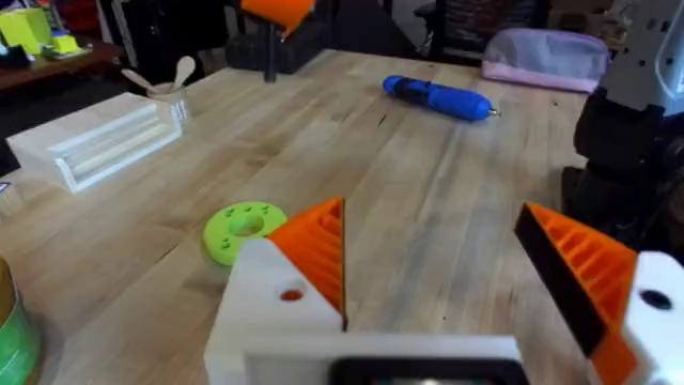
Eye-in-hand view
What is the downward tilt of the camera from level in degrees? 36 deg.
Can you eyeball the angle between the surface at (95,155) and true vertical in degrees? 21 deg.
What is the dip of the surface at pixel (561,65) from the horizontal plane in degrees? 74 deg.
